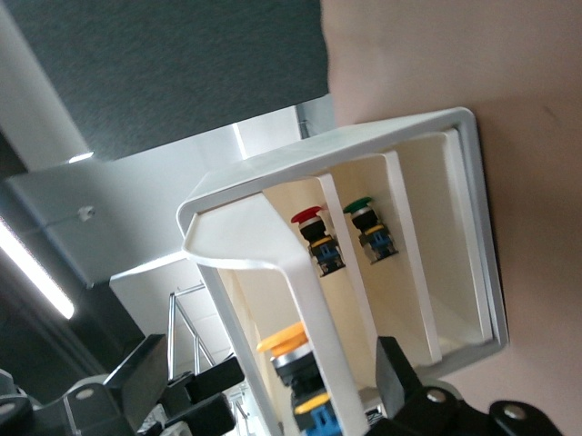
<question>Compared to pixel (213,233), how much farther from the lens is pixel (546,293)?</question>
<answer>0.081 meters</answer>
<question>Give me the depth of pixel (535,347).</question>
<answer>0.361 meters</answer>
<question>Which of the two, pixel (186,205) or pixel (409,218), is further from the camera?</question>
<answer>pixel (409,218)</answer>
<question>Would you say pixel (396,239) lies more than 0.9 meters from where the camera is?</question>
<answer>nope</answer>
<question>Tell me the distance from the viewpoint to pixel (353,89).</question>
<answer>0.613 meters</answer>
